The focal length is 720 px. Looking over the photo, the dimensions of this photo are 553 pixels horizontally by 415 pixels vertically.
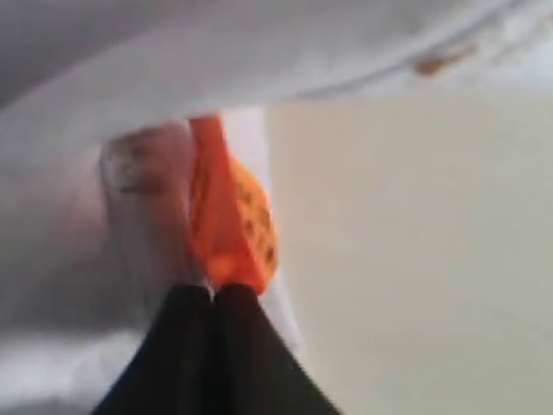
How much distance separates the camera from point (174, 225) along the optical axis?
0.109 metres

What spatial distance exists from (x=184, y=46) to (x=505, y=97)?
1.89 inches

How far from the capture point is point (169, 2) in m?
0.098

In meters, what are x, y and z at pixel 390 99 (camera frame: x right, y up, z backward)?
(0.017, 0.016, -0.108)

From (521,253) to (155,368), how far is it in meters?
0.067

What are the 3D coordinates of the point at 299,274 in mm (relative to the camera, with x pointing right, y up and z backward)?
(4, -11, -127)

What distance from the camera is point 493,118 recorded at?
0.366 ft

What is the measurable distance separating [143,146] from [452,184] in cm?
4.9

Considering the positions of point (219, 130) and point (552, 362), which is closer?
point (219, 130)

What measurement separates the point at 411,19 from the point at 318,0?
1.3 cm

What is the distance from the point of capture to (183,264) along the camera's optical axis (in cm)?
11.1

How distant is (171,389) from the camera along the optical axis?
0.086 m

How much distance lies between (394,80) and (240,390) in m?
0.046

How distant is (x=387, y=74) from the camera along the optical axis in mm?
101

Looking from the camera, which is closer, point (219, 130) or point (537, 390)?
point (219, 130)

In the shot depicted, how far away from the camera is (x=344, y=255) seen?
12.5 centimetres

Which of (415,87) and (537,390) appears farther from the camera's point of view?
(537,390)

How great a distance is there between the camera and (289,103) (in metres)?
0.109

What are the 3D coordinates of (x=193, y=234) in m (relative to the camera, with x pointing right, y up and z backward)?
(-0.012, -0.004, -0.108)

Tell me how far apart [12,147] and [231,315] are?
0.128 feet

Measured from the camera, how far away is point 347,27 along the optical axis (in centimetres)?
9.9
